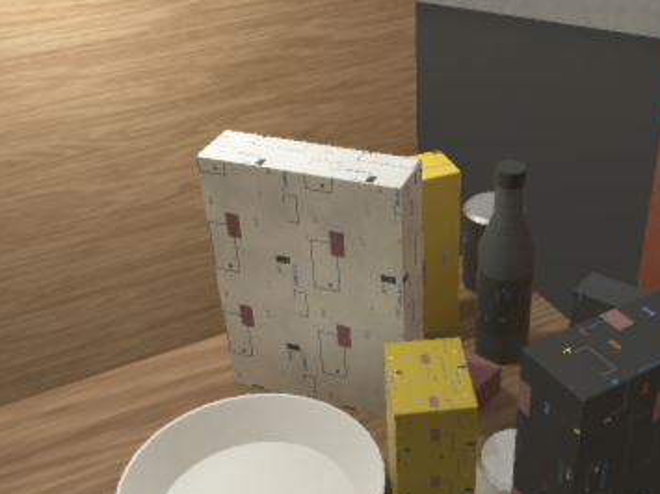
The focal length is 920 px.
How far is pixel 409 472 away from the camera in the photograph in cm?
75.6

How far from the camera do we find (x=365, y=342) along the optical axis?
89.7 centimetres

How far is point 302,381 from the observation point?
963 mm

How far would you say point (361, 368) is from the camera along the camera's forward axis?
0.918 metres

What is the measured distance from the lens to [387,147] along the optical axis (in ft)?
4.293

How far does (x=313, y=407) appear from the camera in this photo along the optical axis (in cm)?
90.5

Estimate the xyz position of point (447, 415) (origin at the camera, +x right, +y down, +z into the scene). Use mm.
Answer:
(94, 135, 723)

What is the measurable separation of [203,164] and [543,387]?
1.432 feet

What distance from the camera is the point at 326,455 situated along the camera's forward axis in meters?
0.896

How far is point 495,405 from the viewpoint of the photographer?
945mm

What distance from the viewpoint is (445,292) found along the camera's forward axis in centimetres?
103.3

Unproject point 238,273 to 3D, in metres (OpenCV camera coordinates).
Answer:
(-0.090, 0.027, 0.918)

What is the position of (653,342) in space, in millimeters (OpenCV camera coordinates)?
(197, 58, 542)
